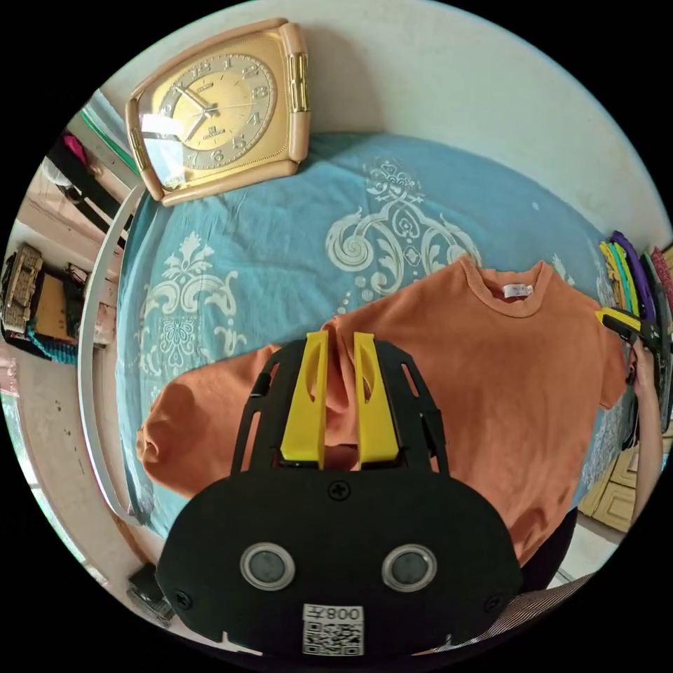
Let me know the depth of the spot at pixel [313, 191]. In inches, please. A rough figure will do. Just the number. 10
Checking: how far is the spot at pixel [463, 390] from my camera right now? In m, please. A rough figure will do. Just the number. 0.22
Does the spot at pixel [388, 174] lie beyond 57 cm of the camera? no
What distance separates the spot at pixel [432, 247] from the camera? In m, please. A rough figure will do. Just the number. 0.25
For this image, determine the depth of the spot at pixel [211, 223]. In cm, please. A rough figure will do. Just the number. 27
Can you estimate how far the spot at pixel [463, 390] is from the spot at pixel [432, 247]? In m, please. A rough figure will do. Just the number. 0.20
